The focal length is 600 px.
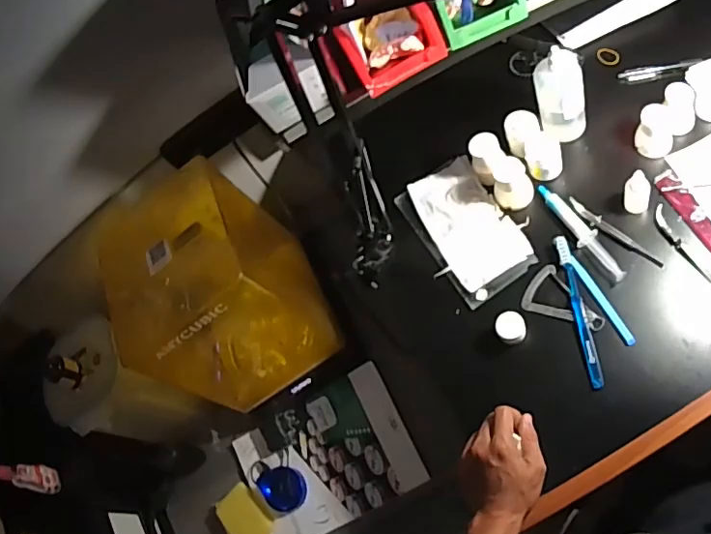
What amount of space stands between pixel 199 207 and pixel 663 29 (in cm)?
70.9

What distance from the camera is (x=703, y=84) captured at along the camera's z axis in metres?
0.649

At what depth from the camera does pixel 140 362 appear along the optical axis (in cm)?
70.9

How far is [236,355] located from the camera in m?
0.962

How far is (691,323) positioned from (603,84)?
371 millimetres

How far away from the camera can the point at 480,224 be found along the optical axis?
0.737m

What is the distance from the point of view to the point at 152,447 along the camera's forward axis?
35.80 inches

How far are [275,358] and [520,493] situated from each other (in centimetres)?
47.3

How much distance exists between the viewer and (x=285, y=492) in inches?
34.83

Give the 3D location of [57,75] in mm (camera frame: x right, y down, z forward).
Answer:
(-411, -248, 689)

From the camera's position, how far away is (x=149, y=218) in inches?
29.90

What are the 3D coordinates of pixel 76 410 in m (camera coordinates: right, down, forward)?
(-0.426, 0.196, 0.795)

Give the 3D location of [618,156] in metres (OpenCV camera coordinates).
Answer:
(0.329, -0.146, 0.695)

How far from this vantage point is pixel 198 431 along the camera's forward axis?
37.98 inches

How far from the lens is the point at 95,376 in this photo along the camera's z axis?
80.8 centimetres
